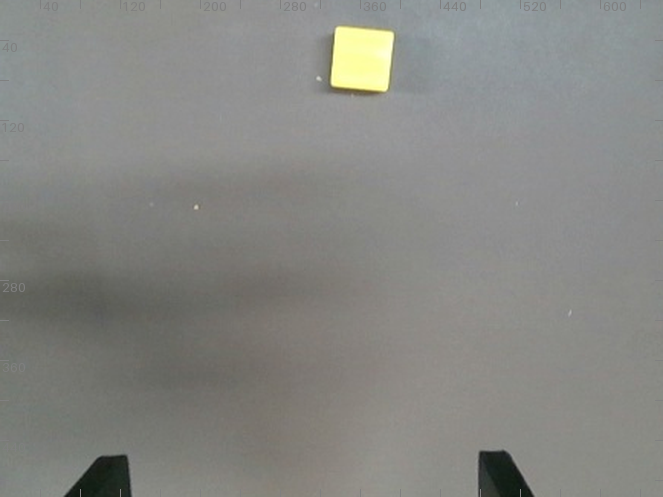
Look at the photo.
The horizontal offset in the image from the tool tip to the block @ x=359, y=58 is 3cm right.
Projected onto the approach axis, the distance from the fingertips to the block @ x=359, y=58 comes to 36cm.
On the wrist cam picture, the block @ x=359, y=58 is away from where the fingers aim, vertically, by 18cm up.
